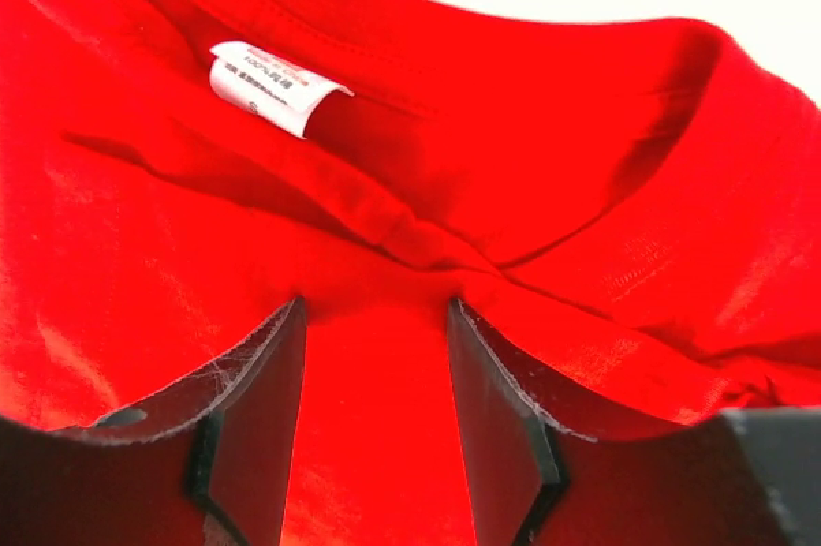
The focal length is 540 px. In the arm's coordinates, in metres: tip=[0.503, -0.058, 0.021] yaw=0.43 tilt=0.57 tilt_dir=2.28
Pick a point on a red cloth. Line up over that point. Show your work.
Red cloth: at (607, 184)
Going straight down, the gripper lands at: (374, 316)
Offset right in the image ≈ 0.059 m
Offset up in the image ≈ 0.038 m
Image right, in the arm's axes = (cos(yaw), sin(yaw)) = (cos(0.43), sin(0.43)) = (0.909, 0.417)
Image up, in the arm's axes = (-sin(yaw), cos(yaw)) = (-0.417, 0.909)
Move = offset right × image right + offset up × image up = 0.059 × (0.909, 0.417) + 0.038 × (-0.417, 0.909) = (0.038, 0.059) m
Goal = tip + move = (0.503, -0.058) + (0.038, 0.059) = (0.541, 0.001) m
Distance to move = √(0.038² + 0.059²) = 0.070 m
Already lined up (within 0.02 m)? 0.070 ≥ 0.02, so no
